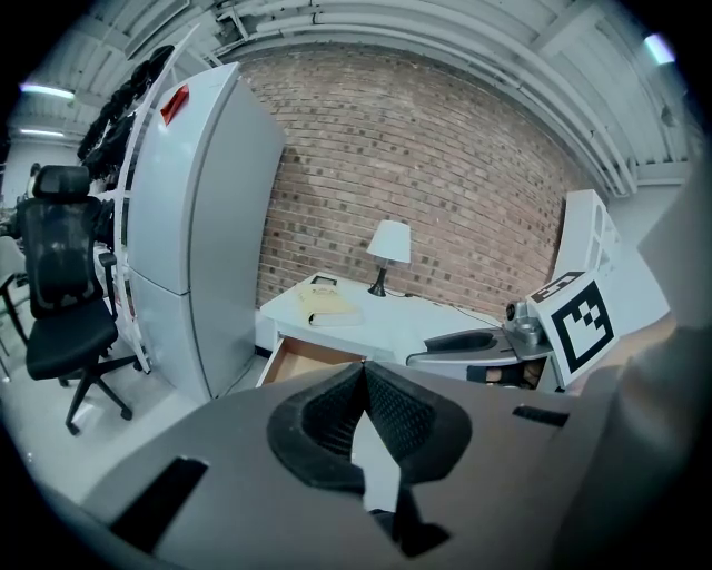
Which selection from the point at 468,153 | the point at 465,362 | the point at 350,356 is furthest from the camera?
the point at 468,153

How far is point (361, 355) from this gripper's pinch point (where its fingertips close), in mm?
463

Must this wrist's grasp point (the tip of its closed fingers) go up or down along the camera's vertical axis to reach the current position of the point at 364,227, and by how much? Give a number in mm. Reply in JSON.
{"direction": "up", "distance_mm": 380}

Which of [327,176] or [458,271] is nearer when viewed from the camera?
[327,176]

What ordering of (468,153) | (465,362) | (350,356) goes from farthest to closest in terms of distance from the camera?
(468,153) → (350,356) → (465,362)

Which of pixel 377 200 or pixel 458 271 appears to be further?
pixel 458 271

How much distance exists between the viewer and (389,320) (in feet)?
2.046

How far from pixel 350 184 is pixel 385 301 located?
2.270 ft

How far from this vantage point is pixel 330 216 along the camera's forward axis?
94.2 centimetres

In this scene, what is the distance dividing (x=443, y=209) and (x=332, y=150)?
29.83 inches

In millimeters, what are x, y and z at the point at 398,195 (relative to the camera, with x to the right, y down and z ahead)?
(228, -514, 902)

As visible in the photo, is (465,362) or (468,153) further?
(468,153)

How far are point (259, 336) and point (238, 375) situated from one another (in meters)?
0.310

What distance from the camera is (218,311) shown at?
66.7 centimetres

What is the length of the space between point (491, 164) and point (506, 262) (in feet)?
2.267

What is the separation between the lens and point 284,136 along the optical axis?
735 mm

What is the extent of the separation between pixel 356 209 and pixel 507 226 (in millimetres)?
1046

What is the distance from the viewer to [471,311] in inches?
41.40

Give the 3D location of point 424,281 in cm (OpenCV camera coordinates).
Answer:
(40.9, -1.4, 102.1)

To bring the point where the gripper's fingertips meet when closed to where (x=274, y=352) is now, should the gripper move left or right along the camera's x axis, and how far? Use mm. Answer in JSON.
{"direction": "left", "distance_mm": 285}

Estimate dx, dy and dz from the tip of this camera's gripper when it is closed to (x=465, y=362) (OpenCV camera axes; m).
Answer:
(0.083, 0.014, 0.012)

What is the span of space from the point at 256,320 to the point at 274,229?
638mm

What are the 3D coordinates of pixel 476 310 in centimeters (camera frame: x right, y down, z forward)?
(84.5, 19.3, 106.5)

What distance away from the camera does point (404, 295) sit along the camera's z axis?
0.971 m

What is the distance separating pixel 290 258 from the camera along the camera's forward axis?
3.308 feet

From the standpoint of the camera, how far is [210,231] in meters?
0.517

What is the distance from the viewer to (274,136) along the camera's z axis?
0.659 m
